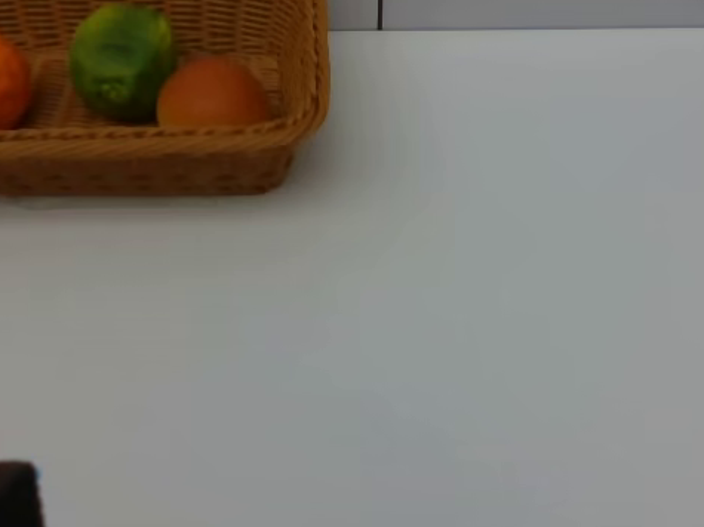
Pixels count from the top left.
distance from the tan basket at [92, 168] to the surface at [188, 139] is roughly 70 millimeters
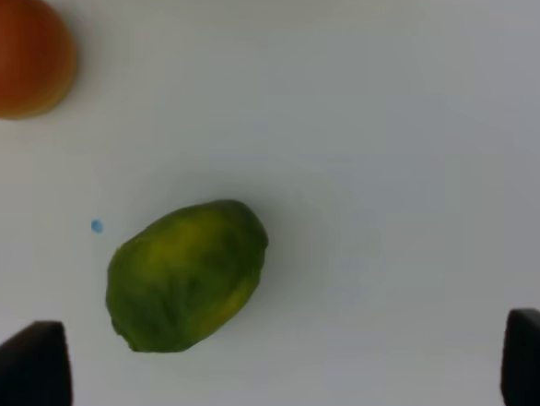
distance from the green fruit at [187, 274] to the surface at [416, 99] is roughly 173 millimeters
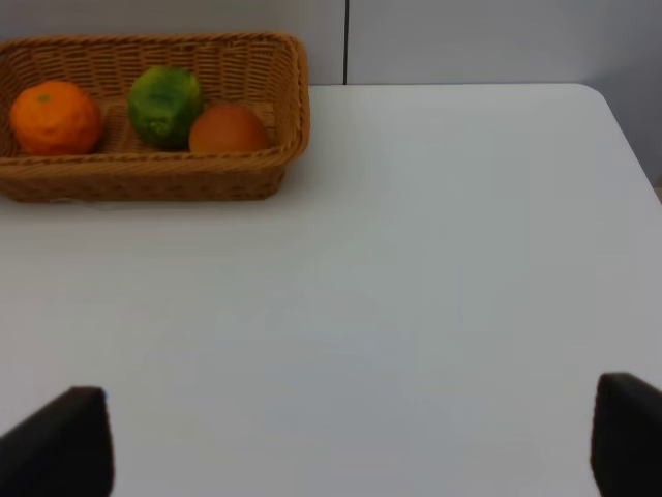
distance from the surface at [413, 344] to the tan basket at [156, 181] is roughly 250 millimeters
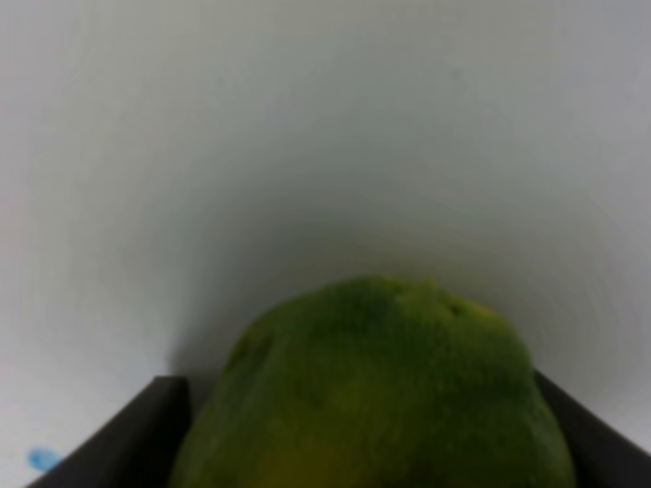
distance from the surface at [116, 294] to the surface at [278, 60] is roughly 56 millimeters
